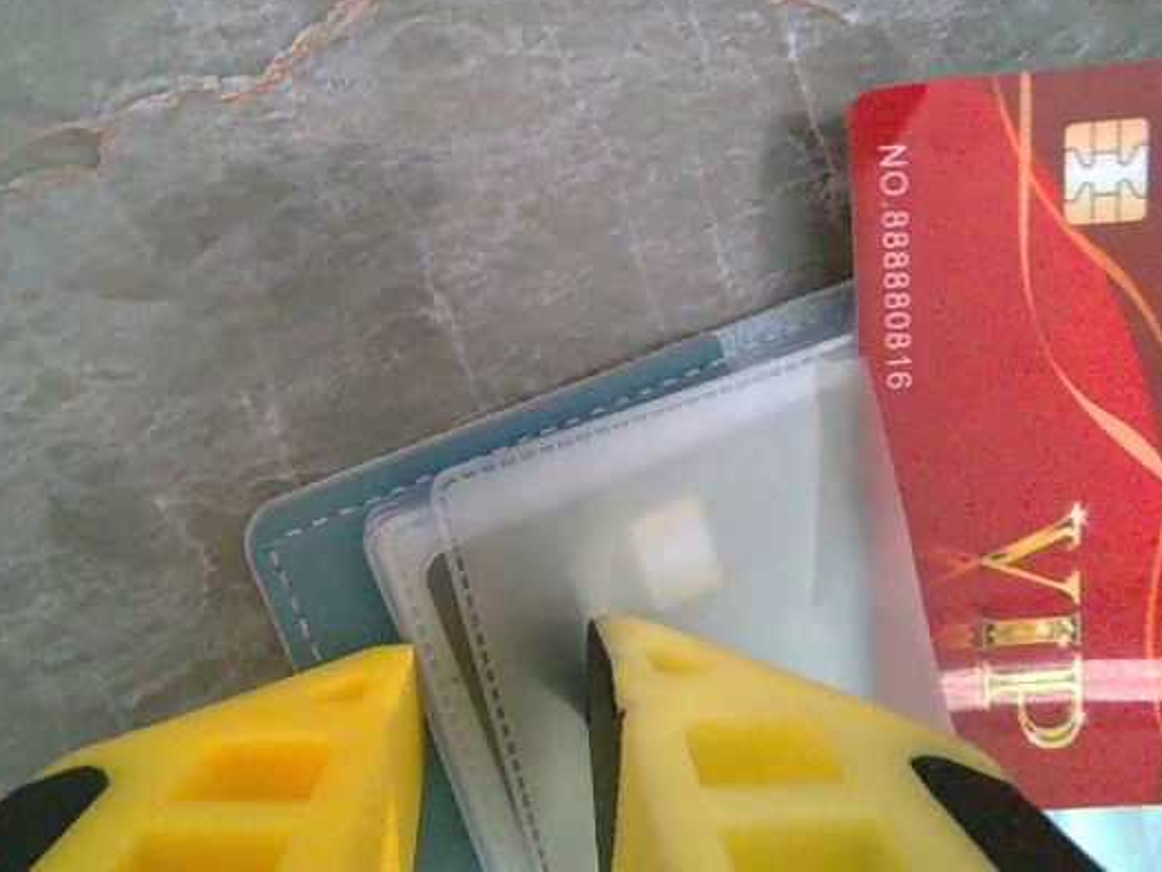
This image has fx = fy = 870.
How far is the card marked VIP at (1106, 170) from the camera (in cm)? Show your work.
True span: about 1.1 cm
Edges: (1106, 120), (1106, 222)
Apparent span = 222 - 120 = 102 px
Depth = focal length * true span / apparent span = 870 * 1.1 / 102 = 9.4 cm
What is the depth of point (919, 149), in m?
0.093
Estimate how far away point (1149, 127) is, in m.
0.089
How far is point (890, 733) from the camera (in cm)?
6.6
